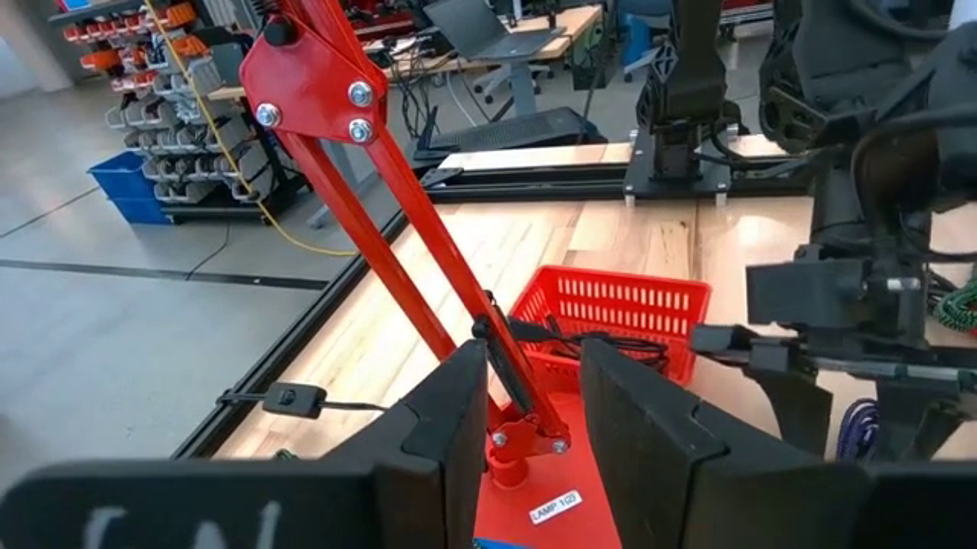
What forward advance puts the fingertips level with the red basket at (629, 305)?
Approximately 11.8 in
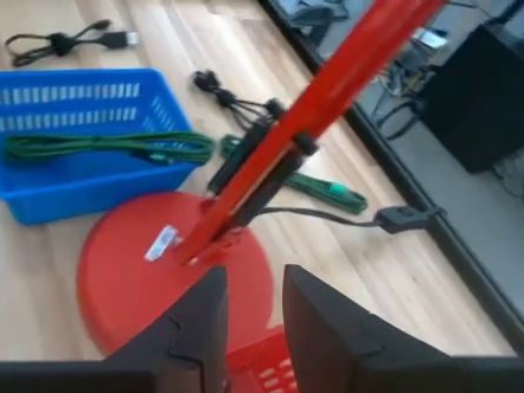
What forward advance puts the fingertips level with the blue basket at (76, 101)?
Approximately 9.9 in
